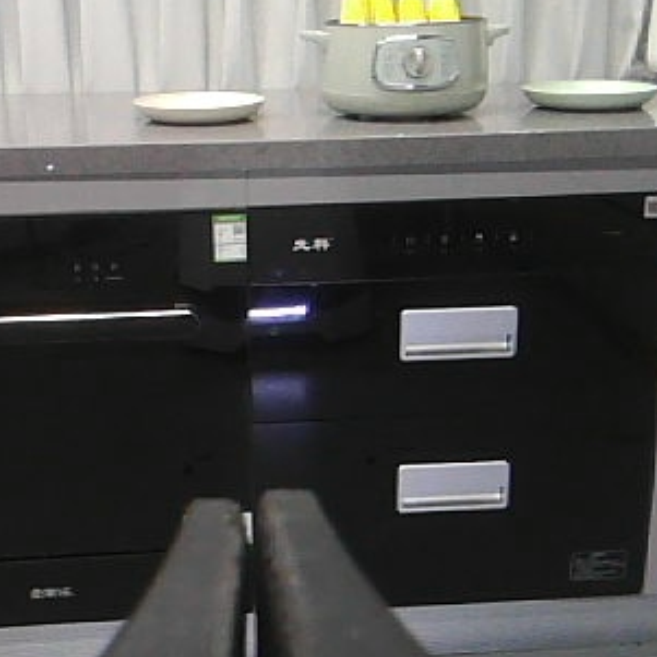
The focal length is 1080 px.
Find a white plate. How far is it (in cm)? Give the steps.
Location: (548, 92)
Endpoints: (527, 94), (653, 94)
Size in the image = 653 - 527 = 126 px
True size: about 17.3 cm
Depth = focal length * true size / size in the image = 1080 * 17.3 / 126 = 148.3 cm
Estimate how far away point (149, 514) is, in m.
1.545
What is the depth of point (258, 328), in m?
1.470
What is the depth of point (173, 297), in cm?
144.9
